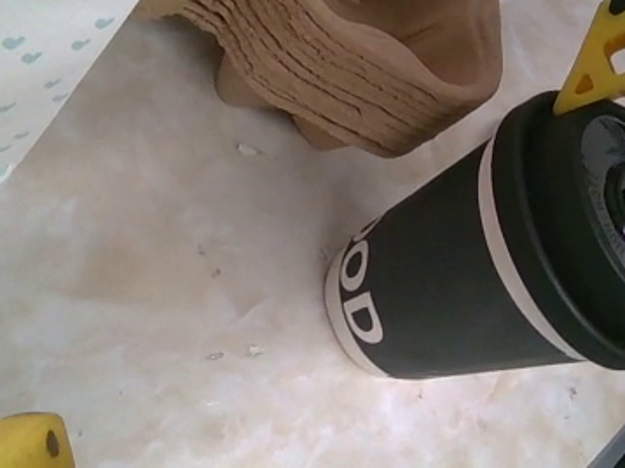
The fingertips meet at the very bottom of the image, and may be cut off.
Quick one: fingertip distance to the coffee cup at (446, 283)?
(A) 114.4 cm
(B) 53.6 cm
(C) 11.8 cm
(D) 25.1 cm
Answer: (C) 11.8 cm
